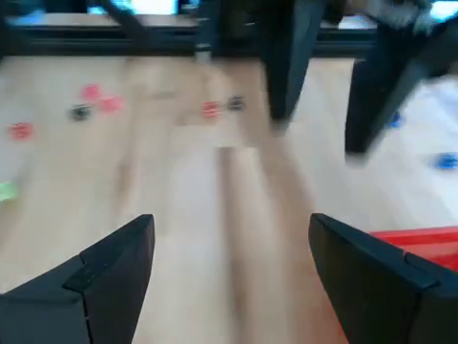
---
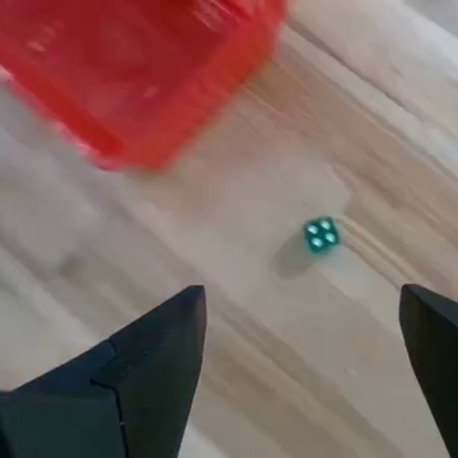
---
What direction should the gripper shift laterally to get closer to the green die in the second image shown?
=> right
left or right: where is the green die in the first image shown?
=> left
